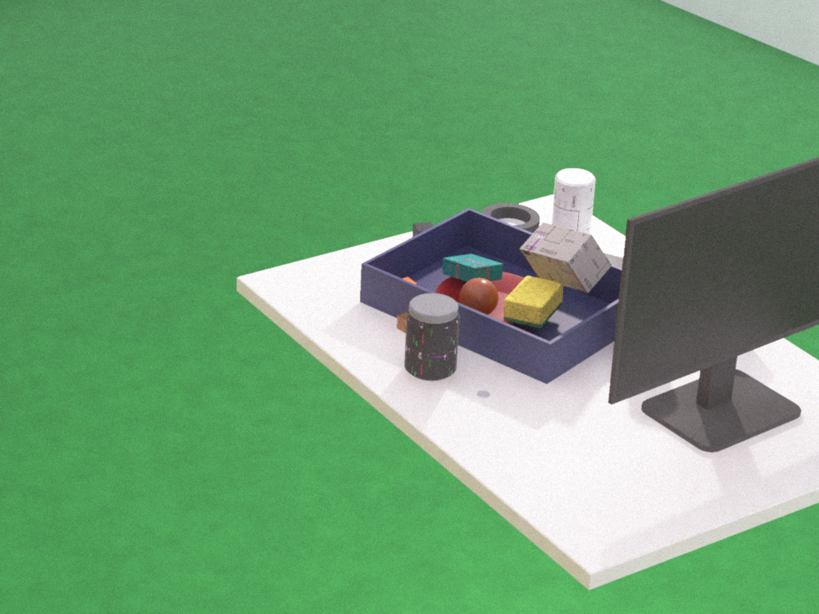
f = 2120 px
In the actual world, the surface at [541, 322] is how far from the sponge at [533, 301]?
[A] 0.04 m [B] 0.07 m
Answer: [A]
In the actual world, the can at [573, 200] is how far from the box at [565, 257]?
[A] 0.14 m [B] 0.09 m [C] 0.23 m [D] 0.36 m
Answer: [D]
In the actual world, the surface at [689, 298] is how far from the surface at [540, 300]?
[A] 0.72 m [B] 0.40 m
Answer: [B]
